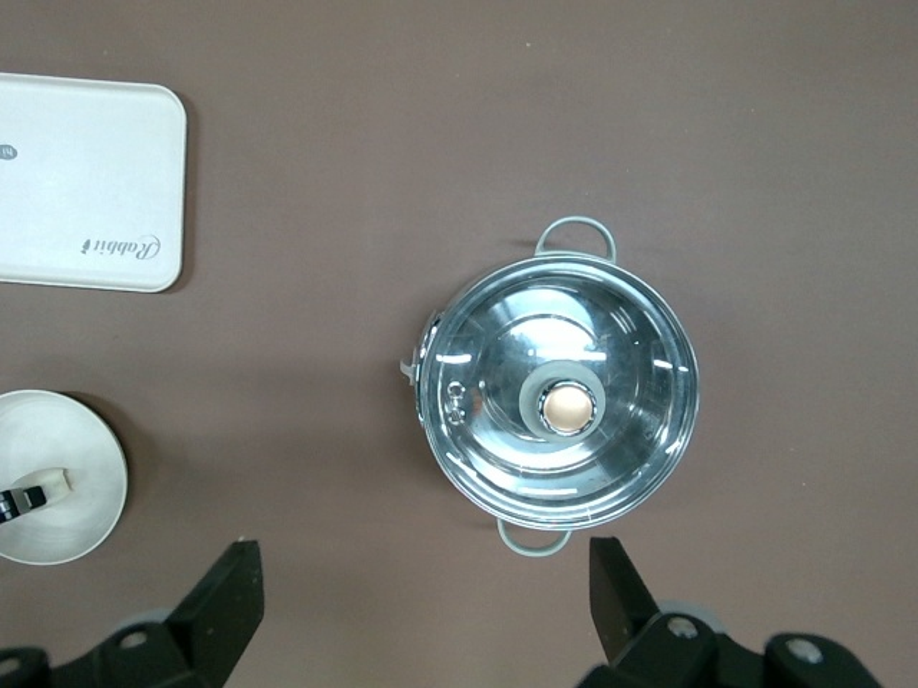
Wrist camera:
[request] Side of the pot at <558, 400> with respect to the end effector: left or right?
[reply] right
[request] The pot at <558, 400>: how far in front of the fingers, along the direction the hand points? In inches, please. Leave out the unit.
[reply] 10.3
